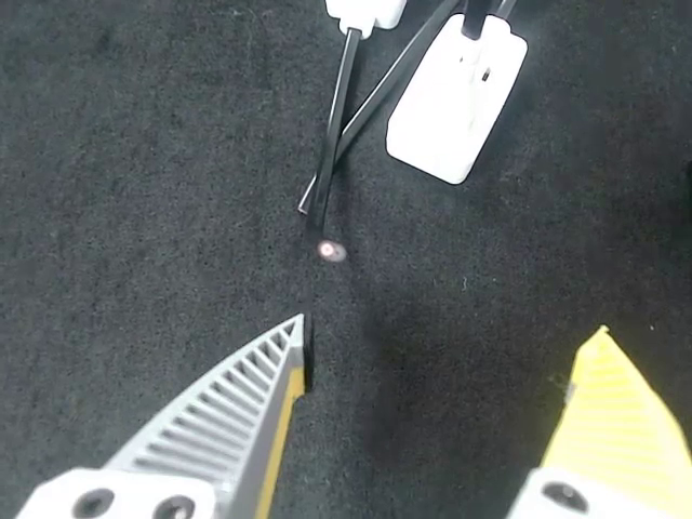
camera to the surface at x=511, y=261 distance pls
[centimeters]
16.1 cm

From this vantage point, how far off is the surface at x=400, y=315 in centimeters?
16.1 cm

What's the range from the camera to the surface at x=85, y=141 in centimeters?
18.2 cm

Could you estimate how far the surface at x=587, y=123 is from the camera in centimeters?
16.9 cm

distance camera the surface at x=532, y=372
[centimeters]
15.4 cm

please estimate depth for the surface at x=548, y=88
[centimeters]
17.2 cm

